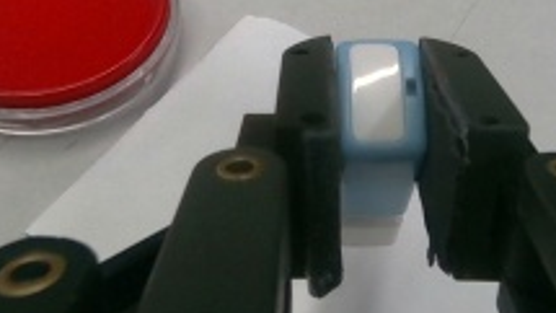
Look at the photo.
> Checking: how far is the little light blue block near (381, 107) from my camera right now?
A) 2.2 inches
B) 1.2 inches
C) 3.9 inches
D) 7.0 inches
C
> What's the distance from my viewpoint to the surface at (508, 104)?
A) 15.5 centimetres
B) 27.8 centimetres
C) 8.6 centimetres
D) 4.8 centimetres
C
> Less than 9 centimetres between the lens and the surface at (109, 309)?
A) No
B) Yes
B
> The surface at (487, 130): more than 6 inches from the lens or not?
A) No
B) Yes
A
